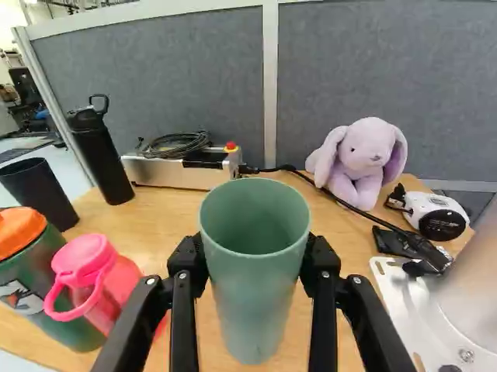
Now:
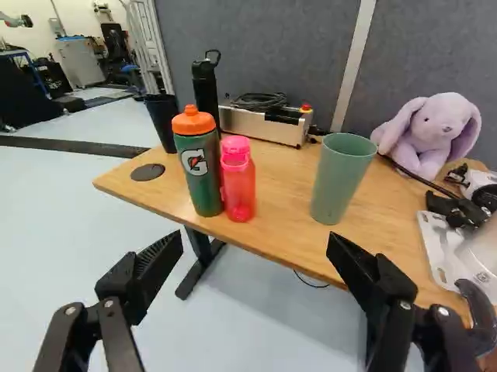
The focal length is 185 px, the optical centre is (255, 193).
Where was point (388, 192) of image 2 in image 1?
[334, 236]
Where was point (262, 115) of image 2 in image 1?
[180, 162]
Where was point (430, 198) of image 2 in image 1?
[378, 235]
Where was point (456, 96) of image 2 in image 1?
[375, 121]
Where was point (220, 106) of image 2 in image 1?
[126, 157]
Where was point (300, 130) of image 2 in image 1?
[227, 174]
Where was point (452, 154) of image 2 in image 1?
[386, 177]
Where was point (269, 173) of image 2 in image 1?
hidden
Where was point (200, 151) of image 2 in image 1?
[15, 284]
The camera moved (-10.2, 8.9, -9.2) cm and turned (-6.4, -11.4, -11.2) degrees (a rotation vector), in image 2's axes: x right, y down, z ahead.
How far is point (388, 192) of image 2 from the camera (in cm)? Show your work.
In image 1: (334, 236)
Lens distortion: small
Without the rotation = (334, 236) rotated by (6.4, 11.4, 11.2) degrees = (370, 238)
Disparity in y = 238 − 192 = 46 px
Pixels from centre = 238 − 193 = 45 px
Depth = (focal length × move down − pixels from centre × move ahead) ÷ disparity = (185 × 8.9 − 45 × (-9.2)) ÷ 46 = (1646.5 − (-414)) ÷ 46 = 2060.5 ÷ 46 = 44.8 cm
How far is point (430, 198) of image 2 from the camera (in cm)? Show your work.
In image 1: (378, 235)
Lens distortion: small
Without the rotation = (378, 235) rotated by (6.4, 11.4, 11.2) degrees = (424, 249)
Disparity in y = 249 − 198 = 51 px
Pixels from centre = 249 − 193 = 56 px
Depth = (focal length × move down − pixels from centre × move ahead) ÷ disparity = (185 × 8.9 − 56 × (-9.2)) ÷ 51 = (1646.5 − (-515.2)) ÷ 51 = 2161.7 ÷ 51 = 42.4 cm
